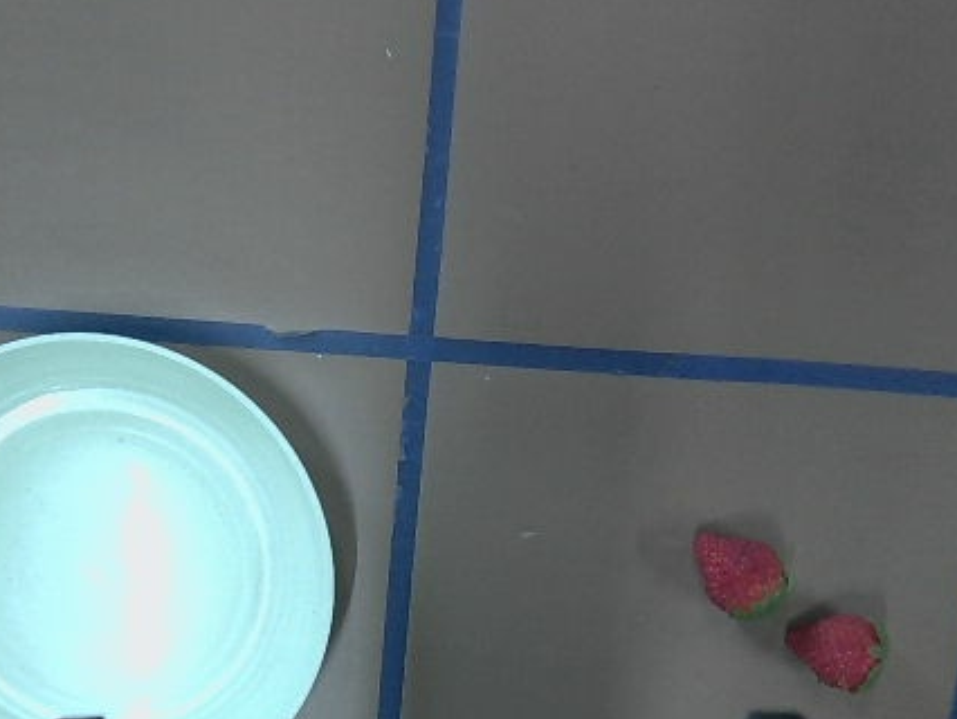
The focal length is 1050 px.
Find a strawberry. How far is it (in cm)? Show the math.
Location: (742, 571)
Opposite edges: (730, 614), (746, 539)
Size in pixels = √((746 - 730)² + (614 - 539)²) = 77 px
Actual size ≈ 3.0 cm
Distance from the camera = focal length · actual size / size in pixels = 1050 · 3.0 / 77 = 40.9 cm
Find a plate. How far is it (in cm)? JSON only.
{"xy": [88, 538], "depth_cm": 43.5}
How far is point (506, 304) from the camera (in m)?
0.418
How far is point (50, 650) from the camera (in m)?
0.442
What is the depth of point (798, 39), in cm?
39.7
